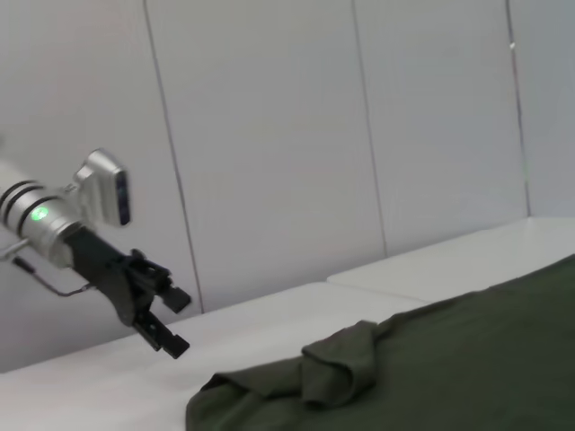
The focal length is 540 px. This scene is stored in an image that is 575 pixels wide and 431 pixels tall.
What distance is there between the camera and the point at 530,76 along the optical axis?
121.0 cm

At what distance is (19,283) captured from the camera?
2.617 ft

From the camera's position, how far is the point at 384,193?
111.3cm

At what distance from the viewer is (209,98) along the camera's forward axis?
92.6 cm

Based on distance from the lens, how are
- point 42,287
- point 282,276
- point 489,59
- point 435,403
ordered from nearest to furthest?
point 435,403, point 42,287, point 282,276, point 489,59

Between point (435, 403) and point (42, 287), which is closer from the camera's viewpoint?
point (435, 403)

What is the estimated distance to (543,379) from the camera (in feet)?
1.556

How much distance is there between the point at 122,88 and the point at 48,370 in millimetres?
429

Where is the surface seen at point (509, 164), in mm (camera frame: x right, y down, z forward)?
(499, -119, 1264)

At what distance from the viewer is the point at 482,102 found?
1215mm

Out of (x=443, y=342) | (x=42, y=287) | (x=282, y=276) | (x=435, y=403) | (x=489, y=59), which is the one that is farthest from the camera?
(x=489, y=59)

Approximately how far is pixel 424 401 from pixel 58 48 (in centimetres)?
70.4

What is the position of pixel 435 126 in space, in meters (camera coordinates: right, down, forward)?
(0.302, -0.192, 1.162)

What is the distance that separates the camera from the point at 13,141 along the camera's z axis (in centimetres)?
79.0

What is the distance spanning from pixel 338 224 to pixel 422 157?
0.249 metres

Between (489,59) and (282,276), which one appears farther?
(489,59)

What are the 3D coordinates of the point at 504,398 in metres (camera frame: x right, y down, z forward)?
(0.173, 0.149, 0.450)

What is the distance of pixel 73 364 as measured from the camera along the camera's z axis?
0.728 meters

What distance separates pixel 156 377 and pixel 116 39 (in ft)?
1.716

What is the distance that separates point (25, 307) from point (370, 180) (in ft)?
2.141

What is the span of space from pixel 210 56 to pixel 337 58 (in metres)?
0.255

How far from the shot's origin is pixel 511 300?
0.705 m

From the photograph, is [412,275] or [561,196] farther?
[561,196]
